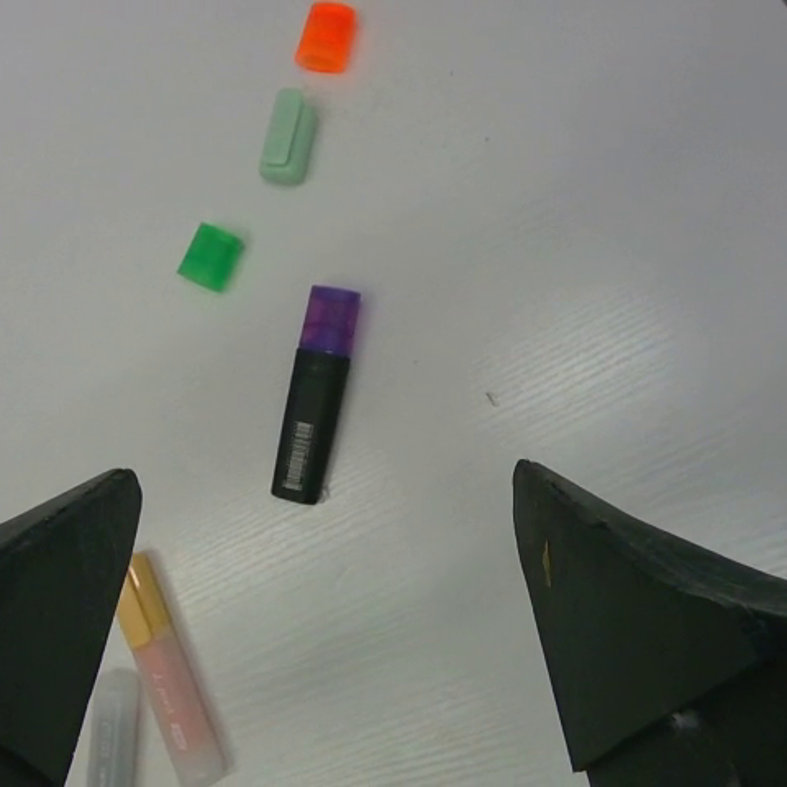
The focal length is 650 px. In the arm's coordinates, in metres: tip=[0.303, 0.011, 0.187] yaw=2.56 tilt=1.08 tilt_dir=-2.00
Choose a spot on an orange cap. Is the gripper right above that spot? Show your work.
Orange cap: pixel (327, 41)
Going straight down, the gripper lands at: (436, 499)
Error right in the picture ≈ -0.043 m
Error up in the picture ≈ 0.235 m
Picture right, in the arm's axes = (cos(yaw), sin(yaw)) = (cos(2.56), sin(2.56)) = (-0.836, 0.549)
Picture up, in the arm's axes = (-sin(yaw), cos(yaw)) = (-0.549, -0.836)
Move = error right × picture right + error up × picture up = -0.043 × (-0.836, 0.549) + 0.235 × (-0.549, -0.836) = (-0.093, -0.220) m
Target = tip + move = (0.303, 0.011) + (-0.093, -0.220) = (0.210, -0.209) m
Length of the move = √((-0.093)² + (-0.220)²) = 0.239 m
Lined up (within 0.02 m)? 0.239 ≥ 0.02, so no
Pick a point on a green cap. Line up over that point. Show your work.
Green cap: pixel (209, 263)
Going straight down, the gripper lands at: (436, 499)
Error right in the picture ≈ -0.109 m
Error up in the picture ≈ 0.124 m
Picture right, in the arm's axes = (cos(yaw), sin(yaw)) = (cos(2.56), sin(2.56)) = (-0.836, 0.549)
Picture up, in the arm's axes = (-sin(yaw), cos(yaw)) = (-0.549, -0.836)
Move = error right × picture right + error up × picture up = -0.109 × (-0.836, 0.549) + 0.124 × (-0.549, -0.836) = (0.023, -0.164) m
Target = tip + move = (0.303, 0.011) + (0.023, -0.164) = (0.326, -0.153) m
Length of the move = √(0.023² + (-0.164)²) = 0.166 m
Lined up before the move (within 0.02 m)? 0.166 ≥ 0.02, so no
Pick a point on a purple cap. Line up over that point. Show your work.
Purple cap: pixel (333, 307)
Going straight down, the gripper lands at: (436, 499)
Error right in the picture ≈ -0.042 m
Error up in the picture ≈ 0.092 m
Picture right, in the arm's axes = (cos(yaw), sin(yaw)) = (cos(2.56), sin(2.56)) = (-0.836, 0.549)
Picture up, in the arm's axes = (-sin(yaw), cos(yaw)) = (-0.549, -0.836)
Move = error right × picture right + error up × picture up = -0.042 × (-0.836, 0.549) + 0.092 × (-0.549, -0.836) = (-0.015, -0.100) m
Target = tip + move = (0.303, 0.011) + (-0.015, -0.100) = (0.288, -0.089) m
Length of the move = √((-0.015)² + (-0.100)²) = 0.101 m
Lined up before the move (within 0.02 m)? 0.101 ≥ 0.02, so no
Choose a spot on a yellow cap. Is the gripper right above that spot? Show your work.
Yellow cap: pixel (143, 615)
Going straight down, the gripper lands at: (436, 499)
Error right in the picture ≈ -0.145 m
Error up in the picture ≈ -0.053 m
Picture right, in the arm's axes = (cos(yaw), sin(yaw)) = (cos(2.56), sin(2.56)) = (-0.836, 0.549)
Picture up, in the arm's axes = (-sin(yaw), cos(yaw)) = (-0.549, -0.836)
Move = error right × picture right + error up × picture up = -0.145 × (-0.836, 0.549) + (-0.053) × (-0.549, -0.836) = (0.150, -0.035) m
Target = tip + move = (0.303, 0.011) + (0.150, -0.035) = (0.453, -0.024) m
Length of the move = √(0.150² + (-0.035)²) = 0.154 m
Lined up (within 0.02 m)? 0.154 ≥ 0.02, so no
